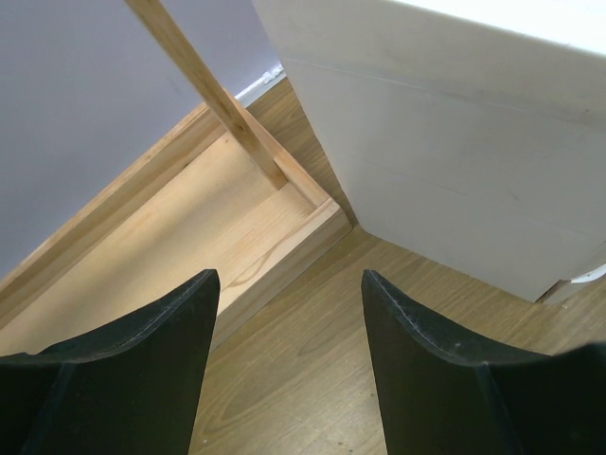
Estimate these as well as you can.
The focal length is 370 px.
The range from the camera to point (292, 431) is 13.0 inches.
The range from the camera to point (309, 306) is 14.5 inches.
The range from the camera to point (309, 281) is 14.9 inches.
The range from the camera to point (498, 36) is 4.4 inches.
